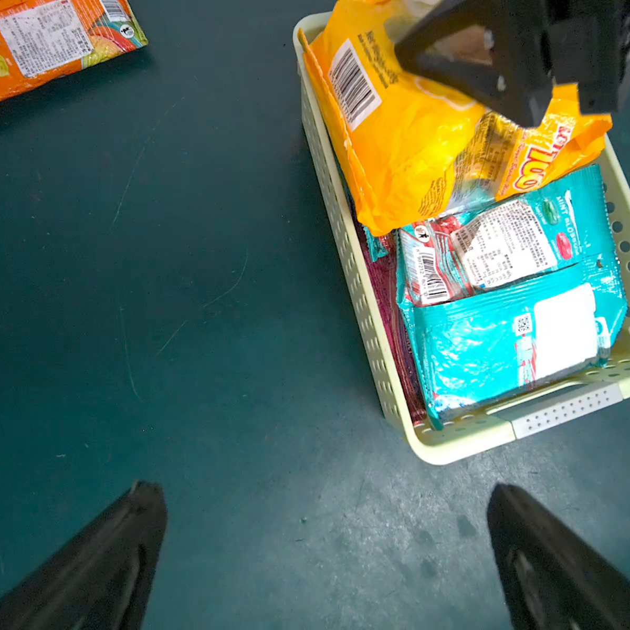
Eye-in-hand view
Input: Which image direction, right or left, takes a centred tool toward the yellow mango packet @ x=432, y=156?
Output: right
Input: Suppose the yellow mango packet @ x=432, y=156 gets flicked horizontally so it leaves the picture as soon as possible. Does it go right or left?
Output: right
